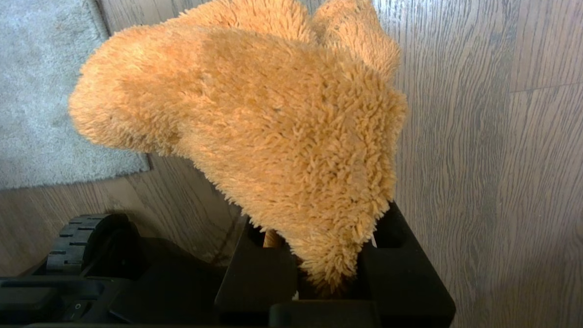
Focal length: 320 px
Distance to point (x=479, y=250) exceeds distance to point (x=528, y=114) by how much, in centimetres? By about 10.2 centimeters.
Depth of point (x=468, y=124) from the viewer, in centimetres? 46.2 centimeters, roughly.
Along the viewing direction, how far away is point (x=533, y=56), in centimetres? I'd say 42.4 centimeters.
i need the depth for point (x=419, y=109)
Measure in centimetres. Roughly 45.2 centimeters from the viewpoint.
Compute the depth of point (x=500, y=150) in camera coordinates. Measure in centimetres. It's roughly 48.1 centimeters from the lens.
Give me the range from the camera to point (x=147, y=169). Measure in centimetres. Its depth is about 48.9 centimeters.
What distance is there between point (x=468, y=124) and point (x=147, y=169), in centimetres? ~49.1 centimeters
